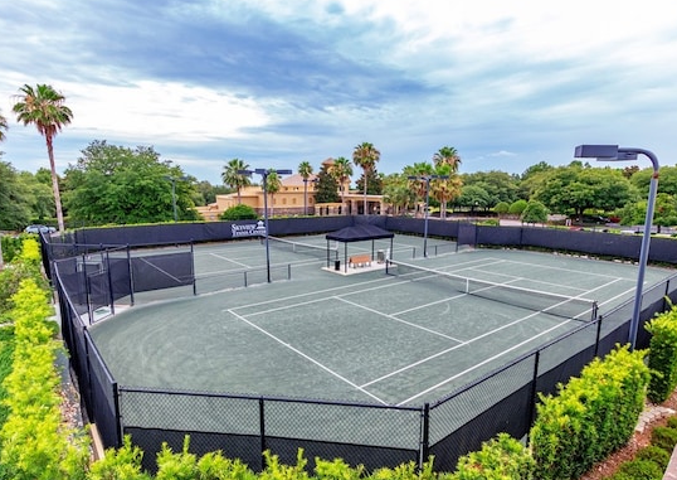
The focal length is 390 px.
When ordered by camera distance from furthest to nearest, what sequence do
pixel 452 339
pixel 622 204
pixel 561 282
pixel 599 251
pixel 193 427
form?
pixel 622 204 → pixel 599 251 → pixel 561 282 → pixel 452 339 → pixel 193 427

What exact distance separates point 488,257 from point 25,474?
3035cm

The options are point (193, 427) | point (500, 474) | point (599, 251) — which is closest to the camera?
point (500, 474)

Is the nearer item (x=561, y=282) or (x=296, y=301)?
(x=296, y=301)

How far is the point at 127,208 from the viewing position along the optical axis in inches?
1547

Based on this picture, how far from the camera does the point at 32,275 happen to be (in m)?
15.0

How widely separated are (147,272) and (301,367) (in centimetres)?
1051

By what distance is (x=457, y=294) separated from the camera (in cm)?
1918

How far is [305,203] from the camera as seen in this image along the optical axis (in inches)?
2555

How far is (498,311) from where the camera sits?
16.4 meters

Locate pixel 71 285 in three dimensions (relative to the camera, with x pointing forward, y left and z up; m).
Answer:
(13.85, 9.37, -1.60)

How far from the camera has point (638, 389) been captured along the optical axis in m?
6.88

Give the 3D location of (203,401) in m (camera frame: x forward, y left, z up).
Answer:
(8.92, 3.09, -3.70)

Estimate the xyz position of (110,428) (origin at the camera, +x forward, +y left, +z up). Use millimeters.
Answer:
(6263, 3650, -3027)

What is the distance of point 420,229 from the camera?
42.3 meters

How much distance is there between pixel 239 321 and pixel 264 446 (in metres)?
10.0

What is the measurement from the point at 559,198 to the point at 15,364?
64357 mm

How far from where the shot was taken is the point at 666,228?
2055 inches

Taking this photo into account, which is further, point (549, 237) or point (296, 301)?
point (549, 237)

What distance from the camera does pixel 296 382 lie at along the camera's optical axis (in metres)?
10.3

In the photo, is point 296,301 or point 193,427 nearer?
point 193,427

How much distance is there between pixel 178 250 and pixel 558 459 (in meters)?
31.2

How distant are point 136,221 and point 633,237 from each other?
43.4 meters
